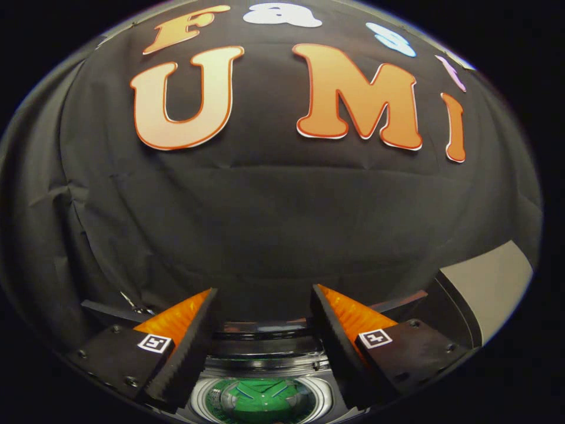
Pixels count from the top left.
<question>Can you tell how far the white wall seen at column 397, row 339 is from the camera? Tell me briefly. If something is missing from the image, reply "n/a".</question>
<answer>n/a</answer>
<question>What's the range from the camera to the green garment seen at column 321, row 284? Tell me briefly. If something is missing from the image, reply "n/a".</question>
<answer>n/a</answer>
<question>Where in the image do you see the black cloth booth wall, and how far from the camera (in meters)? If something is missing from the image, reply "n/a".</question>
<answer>column 259, row 224, 0.457 m</answer>
